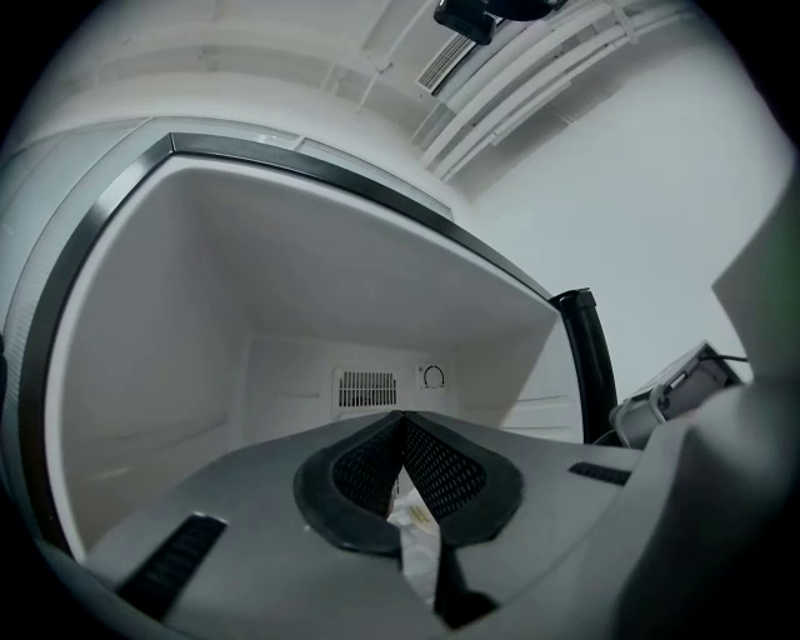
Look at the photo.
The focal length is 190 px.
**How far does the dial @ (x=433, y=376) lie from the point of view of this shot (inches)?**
12.6 inches.

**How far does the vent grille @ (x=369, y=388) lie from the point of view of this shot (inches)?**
10.1 inches.

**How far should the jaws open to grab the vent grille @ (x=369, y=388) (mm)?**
50 millimetres.

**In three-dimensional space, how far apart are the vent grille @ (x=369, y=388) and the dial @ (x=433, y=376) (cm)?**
11.9 centimetres.

